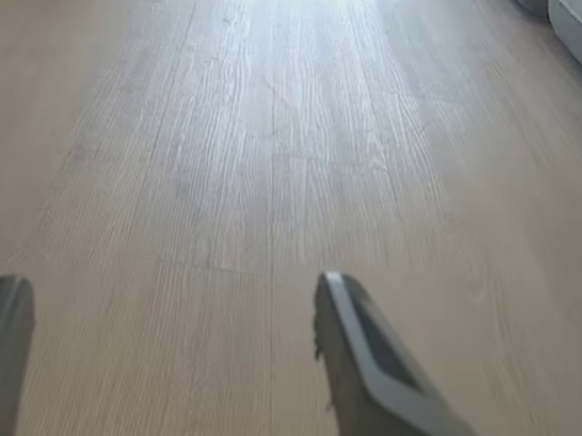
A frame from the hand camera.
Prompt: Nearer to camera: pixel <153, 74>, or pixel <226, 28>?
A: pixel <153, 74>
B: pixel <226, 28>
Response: A: pixel <153, 74>

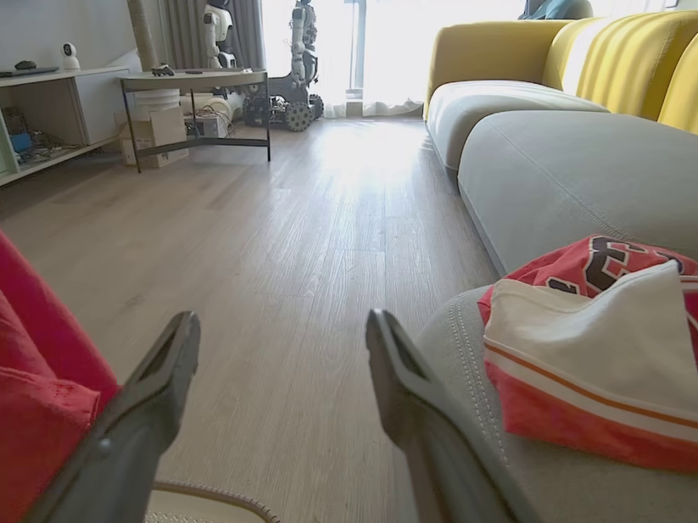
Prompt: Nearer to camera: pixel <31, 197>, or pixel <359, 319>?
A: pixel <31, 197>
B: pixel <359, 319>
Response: B: pixel <359, 319>

